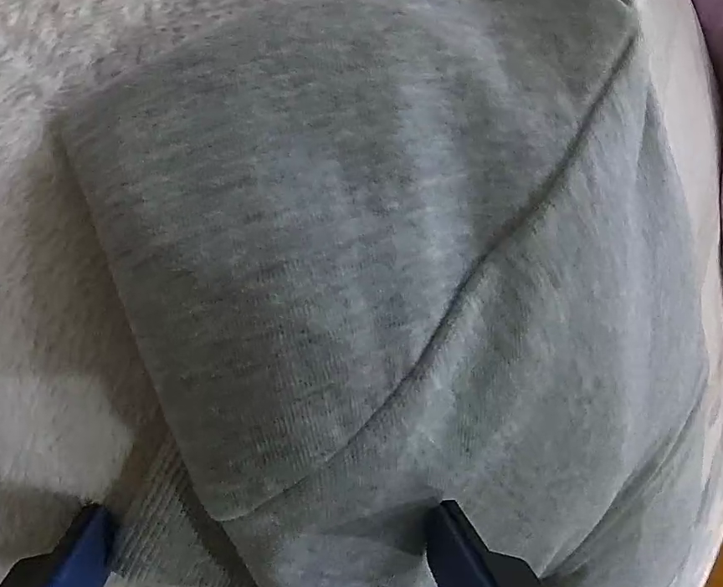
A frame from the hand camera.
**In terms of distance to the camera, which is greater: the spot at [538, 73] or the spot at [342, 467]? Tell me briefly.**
The spot at [538, 73] is further away.

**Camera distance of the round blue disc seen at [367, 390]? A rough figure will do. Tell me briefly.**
This photo doesn't show any round blue disc.

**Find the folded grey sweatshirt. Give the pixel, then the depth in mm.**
[380, 270], 94 millimeters

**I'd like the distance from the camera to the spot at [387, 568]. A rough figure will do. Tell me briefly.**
The depth is 105 millimeters.

